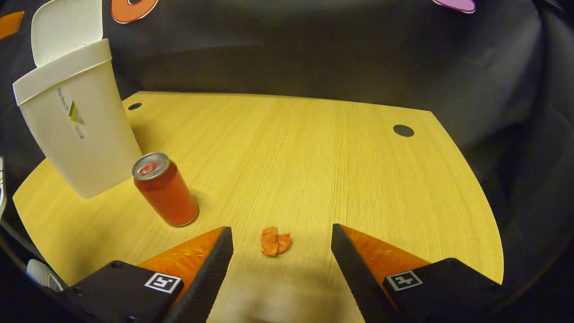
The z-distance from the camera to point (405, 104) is 20.9 inches.
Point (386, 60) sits 17.1 inches from the camera.
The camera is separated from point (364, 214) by 11.8 inches.
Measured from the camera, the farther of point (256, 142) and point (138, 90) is point (138, 90).
